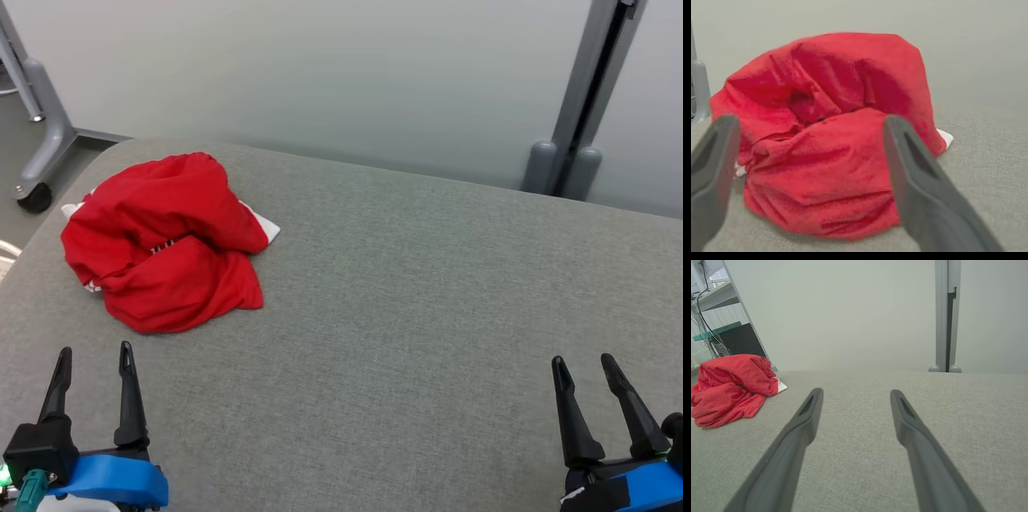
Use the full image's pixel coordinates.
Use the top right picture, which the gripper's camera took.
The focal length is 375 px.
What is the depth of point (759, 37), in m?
0.868
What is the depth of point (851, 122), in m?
0.268
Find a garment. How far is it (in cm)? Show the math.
Location: (827, 130)
Edges: (801, 39), (867, 236)
Apparent size = √((867 - 801)² + (236 - 39)²) = 208 px
Physical size ≈ 15.1 cm
Distance from the camera = focal length × physical size / apparent size = 375 × 15.1 / 208 = 27.2 cm
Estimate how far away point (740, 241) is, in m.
0.268
